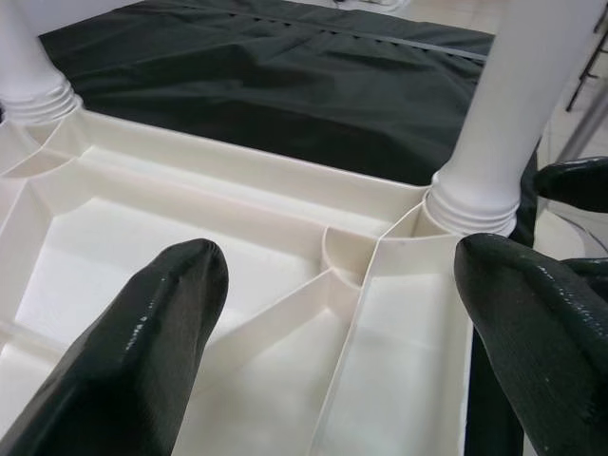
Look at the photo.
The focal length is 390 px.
- Which lies at a shorter distance from the camera: point (569,330) or point (15,130)?
= point (569,330)
- Guess how far point (459,223) is from the lens. Answer in inches. Roughly is fine.
= 9
- How far apart, point to point, are point (272,184) and point (569,330)? Answer in inches. Roughly is fine.
= 9
- Let me check the distance from point (459,223) to point (282,345). Answer in inches. Roughly is fine.
= 5
- Which sits in front relative to the camera, point (422,134) or point (282,345)?
= point (282,345)
- From this vantage point, how far off is point (272,184)? Answer in inches. Roughly is fine.
= 11
- Please estimate how far point (15,130) lies from point (557,287). Answer in inches. Roughly is fine.
= 14
